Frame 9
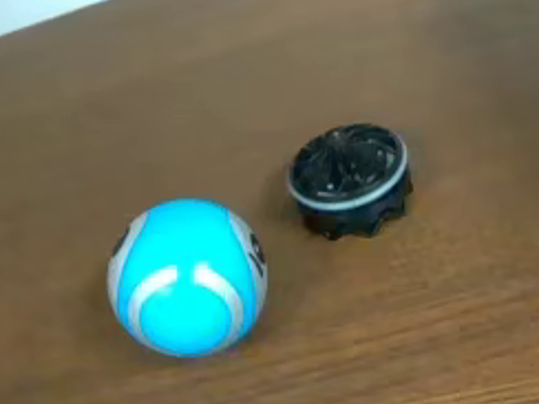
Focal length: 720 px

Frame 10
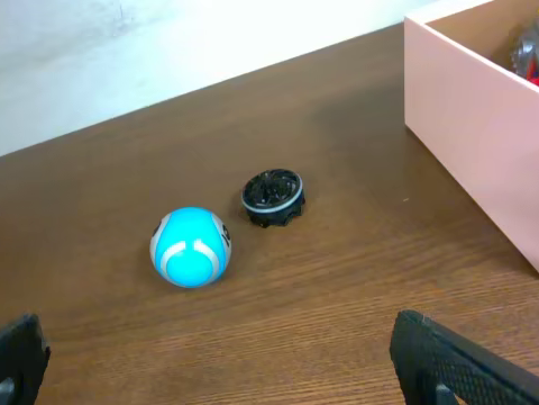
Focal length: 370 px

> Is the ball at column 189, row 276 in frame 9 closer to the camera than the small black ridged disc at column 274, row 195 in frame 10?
Yes
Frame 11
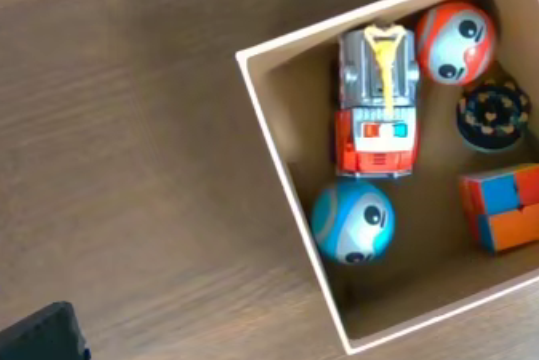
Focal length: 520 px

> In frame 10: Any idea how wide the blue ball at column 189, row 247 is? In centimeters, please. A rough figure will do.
About 6 centimeters
